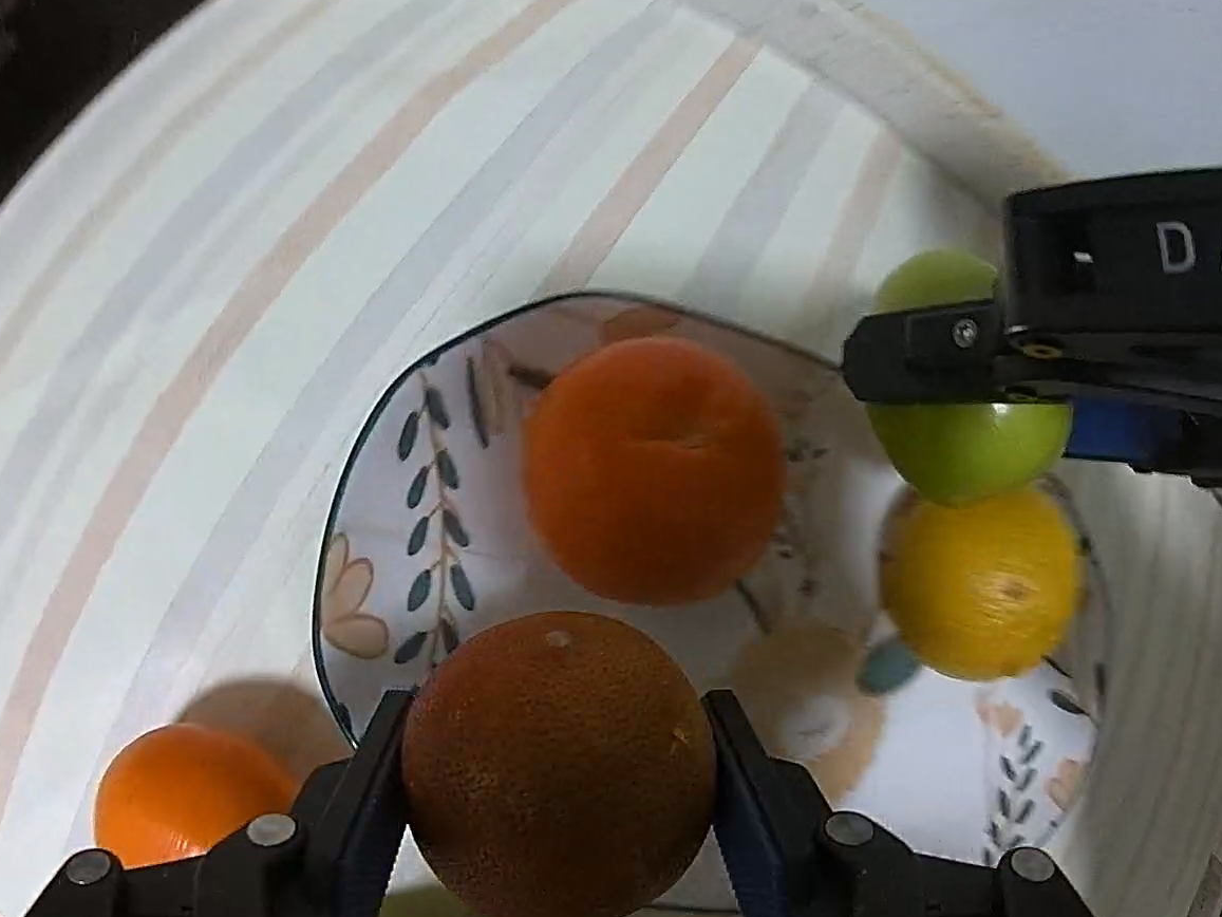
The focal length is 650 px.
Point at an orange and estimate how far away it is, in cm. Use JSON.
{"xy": [653, 462], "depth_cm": 13.2}
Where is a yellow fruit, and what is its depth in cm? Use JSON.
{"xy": [975, 585], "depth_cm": 14.6}
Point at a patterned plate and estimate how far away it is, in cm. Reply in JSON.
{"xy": [430, 553], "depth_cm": 16.7}
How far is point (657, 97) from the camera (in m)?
0.215
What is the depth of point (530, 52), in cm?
20.9
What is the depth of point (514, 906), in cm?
8.6
